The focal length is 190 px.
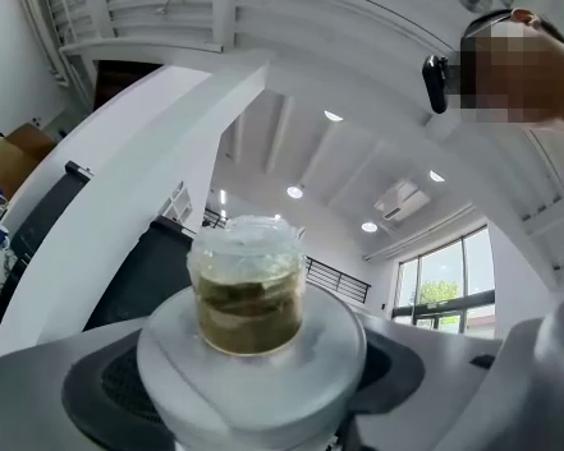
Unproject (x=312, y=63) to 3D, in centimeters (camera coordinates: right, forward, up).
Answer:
(28.4, 125.8, 126.7)

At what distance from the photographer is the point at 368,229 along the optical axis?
5.758 metres

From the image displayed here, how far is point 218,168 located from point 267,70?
6.327 meters

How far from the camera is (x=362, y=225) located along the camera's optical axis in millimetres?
5887

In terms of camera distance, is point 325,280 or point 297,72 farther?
point 325,280

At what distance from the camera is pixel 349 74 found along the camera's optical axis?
124.7cm

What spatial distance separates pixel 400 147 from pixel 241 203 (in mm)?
6500

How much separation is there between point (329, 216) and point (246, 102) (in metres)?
6.039

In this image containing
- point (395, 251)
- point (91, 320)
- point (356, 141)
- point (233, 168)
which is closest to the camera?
point (91, 320)

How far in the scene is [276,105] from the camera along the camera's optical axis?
4881mm

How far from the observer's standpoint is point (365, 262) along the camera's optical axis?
6465mm

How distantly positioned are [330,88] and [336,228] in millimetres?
5847

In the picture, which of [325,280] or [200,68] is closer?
[200,68]

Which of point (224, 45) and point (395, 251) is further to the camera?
point (395, 251)

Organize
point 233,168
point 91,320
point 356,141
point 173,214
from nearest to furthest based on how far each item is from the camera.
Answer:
point 91,320, point 173,214, point 356,141, point 233,168

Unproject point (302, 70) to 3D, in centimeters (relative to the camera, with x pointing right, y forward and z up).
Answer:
(18.9, 121.5, 114.5)

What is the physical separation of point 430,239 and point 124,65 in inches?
292.39

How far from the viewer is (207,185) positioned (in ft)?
11.193

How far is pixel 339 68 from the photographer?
4.034ft

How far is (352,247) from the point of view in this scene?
6.575 meters

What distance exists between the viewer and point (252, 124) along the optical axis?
221.65 inches

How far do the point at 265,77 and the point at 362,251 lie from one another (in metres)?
6.394

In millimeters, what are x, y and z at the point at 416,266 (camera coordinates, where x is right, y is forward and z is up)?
(3919, 5171, -1189)
